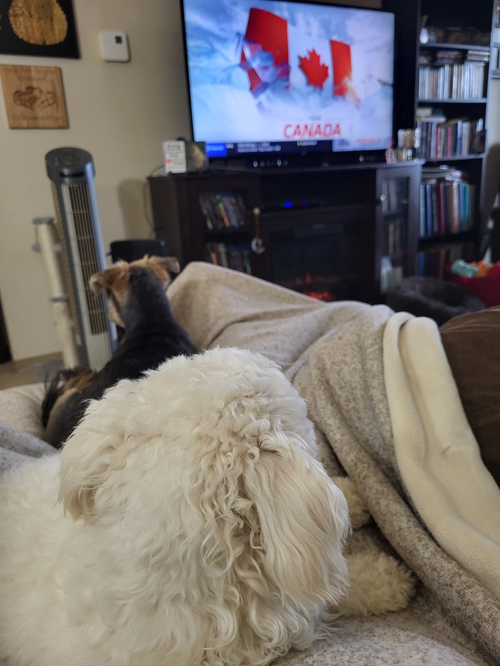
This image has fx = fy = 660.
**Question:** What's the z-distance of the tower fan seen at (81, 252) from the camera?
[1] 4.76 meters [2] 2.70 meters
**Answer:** [2] 2.70 meters

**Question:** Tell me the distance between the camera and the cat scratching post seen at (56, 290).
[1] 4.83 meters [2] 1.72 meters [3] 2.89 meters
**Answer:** [3] 2.89 meters

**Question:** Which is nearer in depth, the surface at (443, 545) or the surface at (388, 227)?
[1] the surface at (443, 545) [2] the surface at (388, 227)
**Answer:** [1] the surface at (443, 545)

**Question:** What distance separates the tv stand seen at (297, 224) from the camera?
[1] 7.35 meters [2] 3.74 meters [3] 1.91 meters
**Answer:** [2] 3.74 meters

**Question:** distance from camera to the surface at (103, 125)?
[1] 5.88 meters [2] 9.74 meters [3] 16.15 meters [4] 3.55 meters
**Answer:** [4] 3.55 meters

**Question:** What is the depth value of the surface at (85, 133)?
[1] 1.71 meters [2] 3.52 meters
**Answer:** [2] 3.52 meters

